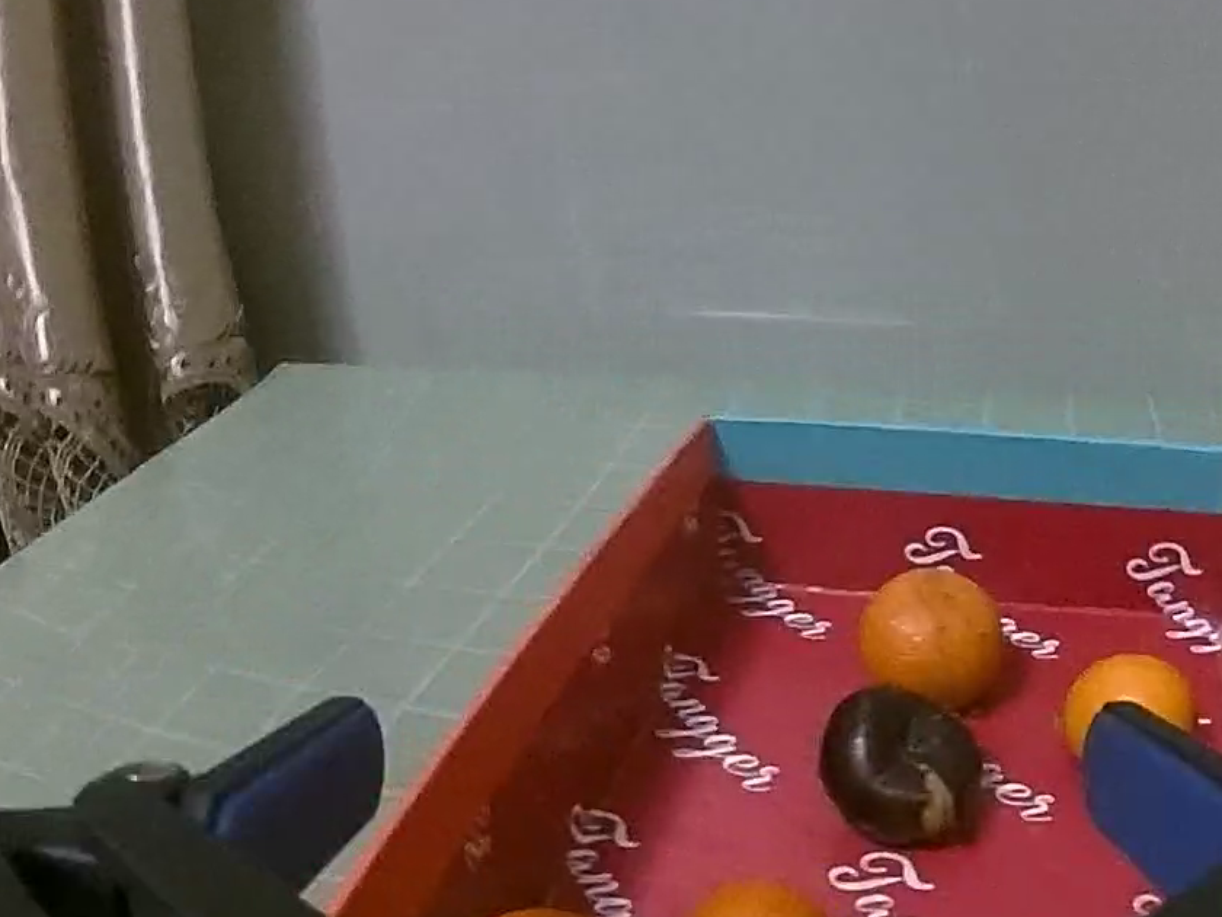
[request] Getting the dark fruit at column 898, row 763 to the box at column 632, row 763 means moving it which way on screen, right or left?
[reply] Left.
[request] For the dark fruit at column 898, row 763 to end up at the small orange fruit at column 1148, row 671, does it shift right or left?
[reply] Right.
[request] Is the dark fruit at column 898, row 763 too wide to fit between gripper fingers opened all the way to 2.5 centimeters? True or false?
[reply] True.
